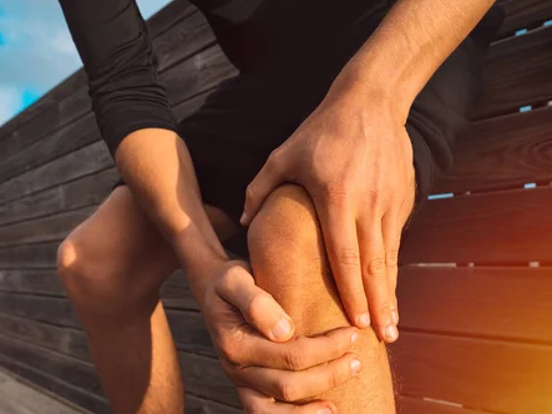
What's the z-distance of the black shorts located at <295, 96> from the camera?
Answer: 0.536 m
